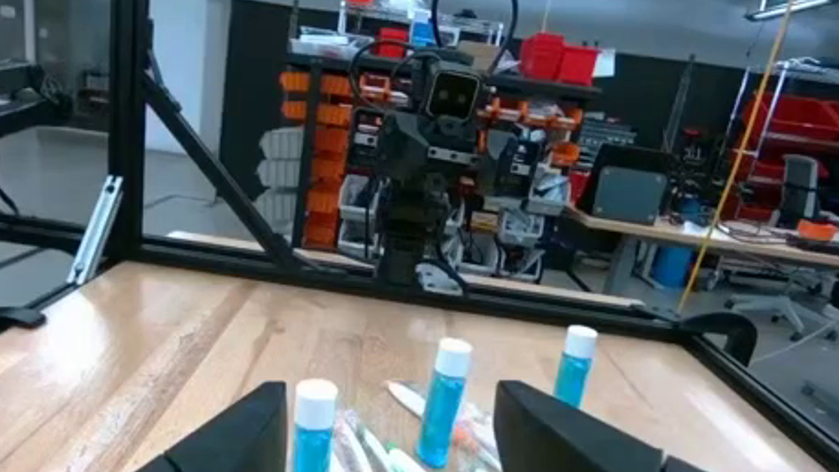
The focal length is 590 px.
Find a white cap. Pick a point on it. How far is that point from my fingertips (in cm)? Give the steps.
Where the fingertips would meet: pixel (391, 402), depth: about 10.9 cm
White cap: pixel (316, 401), depth: about 31.5 cm
Ahead = object depth - fingertip depth = 31.5 - 10.9 = 20.6 cm
Right of the fingertips: about -1.9 cm
Down from the fingertips: about 3.4 cm
Distance = sqrt(ahead^2 + right^2 + down^2) = sqrt(20.6^2 + (-1.9)^2 + 3.4^2) = 21.0 cm
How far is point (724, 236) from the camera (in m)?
2.246
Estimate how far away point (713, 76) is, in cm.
444.0
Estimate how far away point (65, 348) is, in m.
0.522
